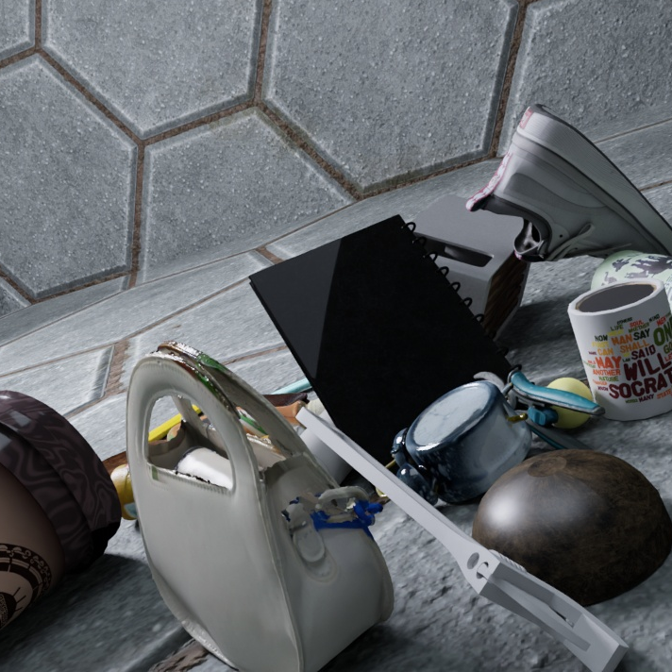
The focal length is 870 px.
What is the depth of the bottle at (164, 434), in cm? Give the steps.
Edges: (123, 519), (263, 434)
Physical size ≈ 14.9 cm
Apparent size = sqrt((263 - 123)^2 + (519 - 434)^2) = 164 px
Distance = focal length * physical size / apparent size = 870 * 14.9 / 164 = 79.0 cm
